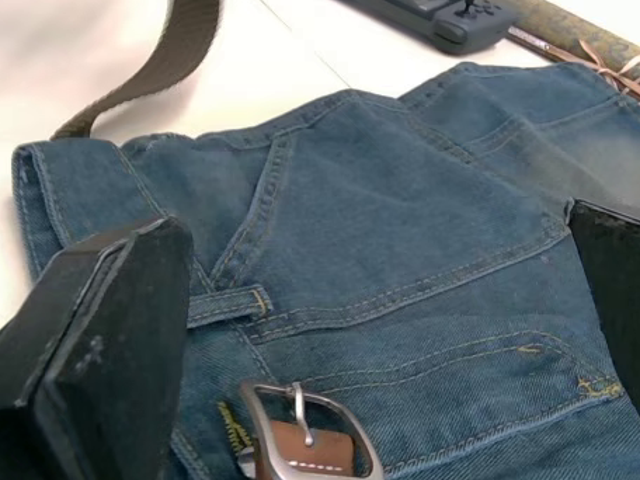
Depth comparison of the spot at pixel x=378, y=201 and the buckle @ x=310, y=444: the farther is the spot at pixel x=378, y=201.
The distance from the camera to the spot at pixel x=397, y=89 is 40.3 centimeters.
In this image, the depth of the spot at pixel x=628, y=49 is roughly 48.1 centimeters.
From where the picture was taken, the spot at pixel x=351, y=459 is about 15.4 centimeters away.
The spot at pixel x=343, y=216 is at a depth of 26.4 centimeters.
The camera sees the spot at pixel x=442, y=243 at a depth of 26.6 centimeters.
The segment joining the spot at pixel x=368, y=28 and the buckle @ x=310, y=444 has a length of 41.3 centimeters.
